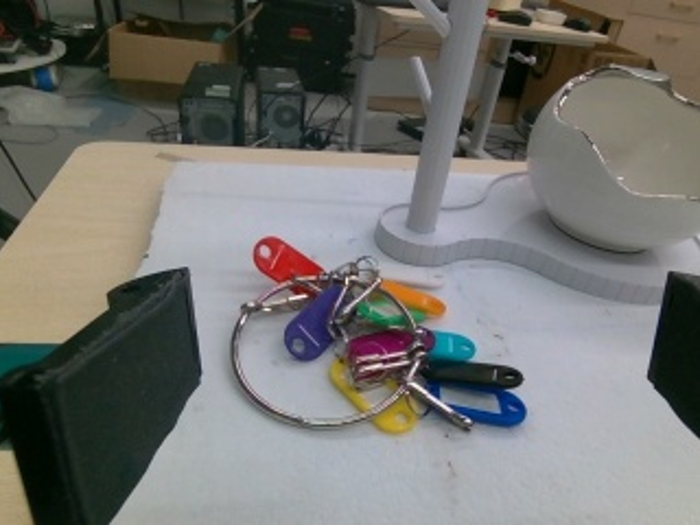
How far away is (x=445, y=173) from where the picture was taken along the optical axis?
0.969 ft

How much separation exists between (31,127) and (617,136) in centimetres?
223.9

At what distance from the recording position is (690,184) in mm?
322

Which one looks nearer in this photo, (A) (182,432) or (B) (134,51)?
(A) (182,432)

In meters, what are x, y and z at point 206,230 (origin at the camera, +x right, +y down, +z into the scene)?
(-0.093, -0.021, 0.314)

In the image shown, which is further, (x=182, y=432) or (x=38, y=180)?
(x=38, y=180)

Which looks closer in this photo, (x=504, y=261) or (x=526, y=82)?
(x=504, y=261)

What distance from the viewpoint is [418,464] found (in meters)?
0.19

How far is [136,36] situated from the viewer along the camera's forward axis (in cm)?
219.9

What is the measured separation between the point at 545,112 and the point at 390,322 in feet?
0.64

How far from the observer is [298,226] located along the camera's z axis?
0.33 m

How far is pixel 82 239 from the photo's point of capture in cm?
32.4

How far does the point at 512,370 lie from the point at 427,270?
100 mm

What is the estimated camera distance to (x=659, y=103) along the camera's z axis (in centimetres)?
33.0

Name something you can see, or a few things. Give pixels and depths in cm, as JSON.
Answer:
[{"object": "post", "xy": [449, 108], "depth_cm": 27.2}]

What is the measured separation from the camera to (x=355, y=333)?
23.6cm

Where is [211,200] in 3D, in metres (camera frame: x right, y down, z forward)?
(-0.099, -0.045, 0.346)

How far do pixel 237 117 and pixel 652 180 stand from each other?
4.417ft
